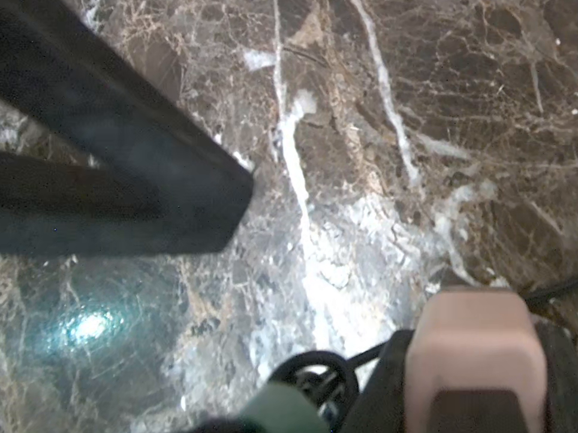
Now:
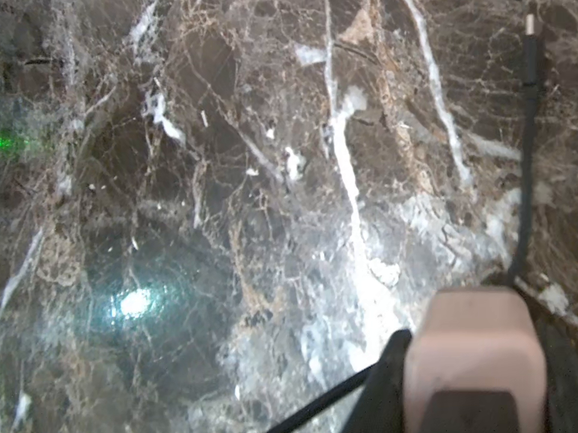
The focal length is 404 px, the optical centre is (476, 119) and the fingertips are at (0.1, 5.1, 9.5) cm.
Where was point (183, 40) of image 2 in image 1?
[125, 45]
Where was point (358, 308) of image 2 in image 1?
[307, 310]
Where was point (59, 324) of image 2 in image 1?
out of view
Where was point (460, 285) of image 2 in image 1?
[409, 282]
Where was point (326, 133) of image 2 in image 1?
[275, 137]
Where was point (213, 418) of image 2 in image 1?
[157, 432]
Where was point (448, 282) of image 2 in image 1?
[397, 280]
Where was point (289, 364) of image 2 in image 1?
[238, 371]
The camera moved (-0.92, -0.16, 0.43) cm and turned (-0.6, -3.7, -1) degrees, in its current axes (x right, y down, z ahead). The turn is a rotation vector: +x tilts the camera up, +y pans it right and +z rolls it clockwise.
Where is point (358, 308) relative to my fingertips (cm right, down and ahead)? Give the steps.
Match in image 1: (307, 310)
Lens distortion: small
With the camera's turn undone = (307, 310) rotated by (0.6, 3.7, 1) degrees = (334, 298)
Shift in x = 334 − 358 = -24 px
Pixels from centre = 334 − 476 = -142 px
Depth = (focal length × move right − pixels from centre × move ahead) / shift = (404 × (-0.92) − (-142) × 0.43) / (-24) = (-371.68 − (-61.06)) / (-24) = -310.62 / (-24) = 12.9 cm
Right of the camera ≈ -3.8 cm
Down from the camera ≈ 5.7 cm
From the fingertips = (right, down, depth) − fingertips = (-3.8, 5.7, 12.9) − (0.1, 5.1, 9.5) = (-3.9, 0.6, 3.4) cm
Between the fingers? no
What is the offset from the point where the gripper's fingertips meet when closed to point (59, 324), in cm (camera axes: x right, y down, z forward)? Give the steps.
Match in image 1: out of view, so can't triangulate
Depth by eye ≈ 16.5 cm
Right of the camera ≈ -17.1 cm
Down from the camera ≈ 7.8 cm
From the fingertips = (right, down, depth) − fingertips = (-17.1, 7.8, 16.5) − (0.1, 5.1, 9.5) = (-17.2, 2.7, 7.0) cm
Between the fingers? no
